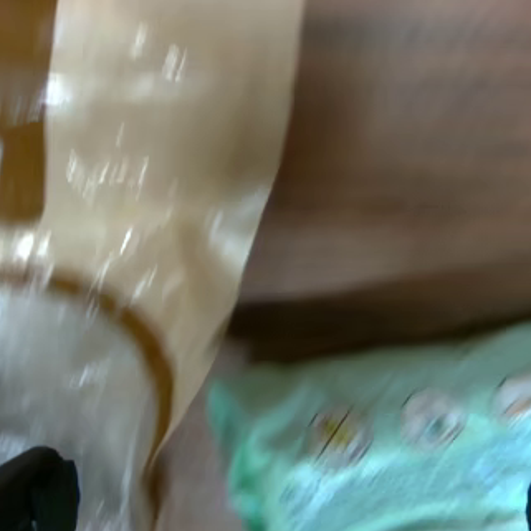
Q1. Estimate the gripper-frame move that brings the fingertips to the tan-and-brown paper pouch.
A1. Shift 4.9cm left, 5.4cm up and 3.0cm forward.

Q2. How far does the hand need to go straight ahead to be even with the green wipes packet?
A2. Around 2.1cm to go.

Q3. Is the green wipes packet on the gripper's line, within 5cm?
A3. Yep

